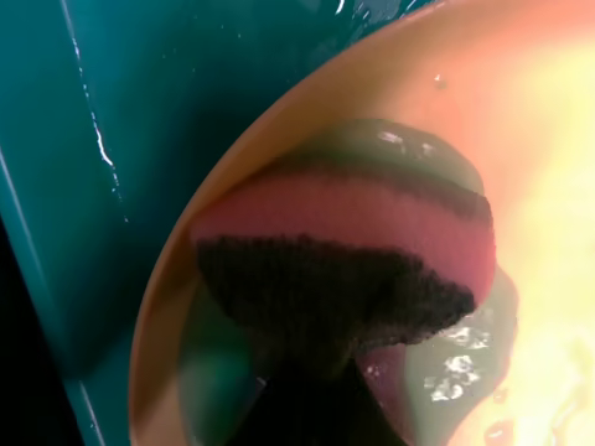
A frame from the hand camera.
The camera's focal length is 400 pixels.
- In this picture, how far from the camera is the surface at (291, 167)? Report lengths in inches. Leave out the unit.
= 3.3
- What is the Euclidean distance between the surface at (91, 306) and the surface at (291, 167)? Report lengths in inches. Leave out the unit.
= 2.2
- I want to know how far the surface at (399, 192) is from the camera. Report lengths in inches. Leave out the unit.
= 3.2
